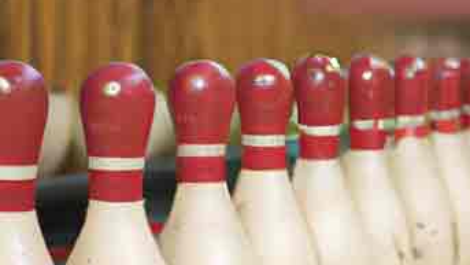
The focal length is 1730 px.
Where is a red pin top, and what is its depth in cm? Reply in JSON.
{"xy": [117, 129], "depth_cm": 147.8}
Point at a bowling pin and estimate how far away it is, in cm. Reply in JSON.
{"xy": [277, 257], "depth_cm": 161.2}
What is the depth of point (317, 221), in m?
1.707
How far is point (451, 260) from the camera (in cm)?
199.6
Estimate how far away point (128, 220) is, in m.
1.451
